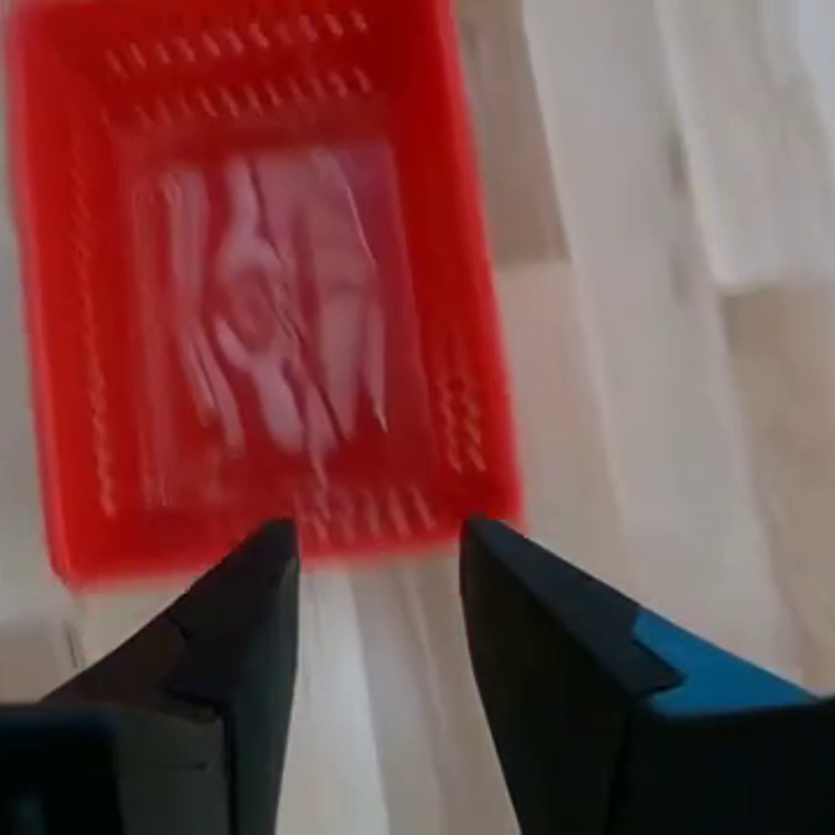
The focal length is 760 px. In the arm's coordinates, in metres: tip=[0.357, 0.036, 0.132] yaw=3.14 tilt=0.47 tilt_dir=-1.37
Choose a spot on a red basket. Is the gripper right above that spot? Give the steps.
Red basket: pixel (267, 346)
Spot straight below the gripper: (385, 519)
Gap right in the image ≈ -0.039 m
Gap up in the image ≈ 0.057 m
Image right, in the arm's axes = (cos(yaw), sin(yaw)) = (cos(3.14), sin(3.14)) = (-1.000, 0.002)
Image up, in the arm's axes = (-sin(yaw), cos(yaw)) = (-0.002, -1.000)
Move = gap right × image right + gap up × image up = -0.039 × (-1.000, 0.002) + 0.057 × (-0.002, -1.000) = (0.039, -0.057) m
New position = tip + move = (0.357, 0.036) + (0.039, -0.057) = (0.396, -0.021) m
Length of the move = √(0.039² + (-0.057)²) = 0.069 m
Lined up (within 0.02 m)? 0.069 ≥ 0.02, so no
